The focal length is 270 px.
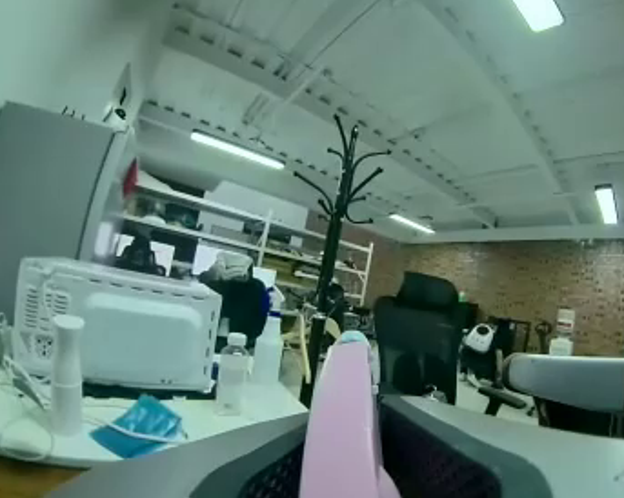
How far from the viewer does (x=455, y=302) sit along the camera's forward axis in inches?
47.71

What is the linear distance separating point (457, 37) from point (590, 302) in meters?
3.939

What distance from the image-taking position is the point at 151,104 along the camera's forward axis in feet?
10.176

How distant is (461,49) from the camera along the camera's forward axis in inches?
52.86

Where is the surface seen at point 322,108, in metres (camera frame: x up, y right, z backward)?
(1.388, 0.085, -2.545)

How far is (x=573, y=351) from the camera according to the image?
272.9 centimetres

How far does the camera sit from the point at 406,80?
1.983 meters

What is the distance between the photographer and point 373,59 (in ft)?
6.098

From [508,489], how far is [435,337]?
1.303m

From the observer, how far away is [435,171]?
331.7 centimetres

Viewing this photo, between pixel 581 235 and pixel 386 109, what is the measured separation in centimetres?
348.1

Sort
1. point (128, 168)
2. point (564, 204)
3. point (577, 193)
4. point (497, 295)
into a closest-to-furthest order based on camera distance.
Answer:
point (128, 168) < point (577, 193) < point (564, 204) < point (497, 295)

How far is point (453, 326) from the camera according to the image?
3.947ft

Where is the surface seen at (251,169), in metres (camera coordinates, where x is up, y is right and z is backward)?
(1.192, -0.914, -4.072)

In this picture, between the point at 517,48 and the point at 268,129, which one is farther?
the point at 268,129

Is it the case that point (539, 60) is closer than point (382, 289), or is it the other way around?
point (539, 60)

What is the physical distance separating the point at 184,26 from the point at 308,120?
153.4 centimetres

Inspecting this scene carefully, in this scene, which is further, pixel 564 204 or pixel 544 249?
pixel 544 249

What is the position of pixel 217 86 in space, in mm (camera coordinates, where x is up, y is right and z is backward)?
(1690, -1010, -2609)

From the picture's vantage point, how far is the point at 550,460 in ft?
0.130

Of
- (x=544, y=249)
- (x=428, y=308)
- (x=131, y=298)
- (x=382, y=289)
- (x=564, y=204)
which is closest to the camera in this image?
(x=131, y=298)

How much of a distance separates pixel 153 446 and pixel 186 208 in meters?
3.630

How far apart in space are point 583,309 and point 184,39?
221.55 inches
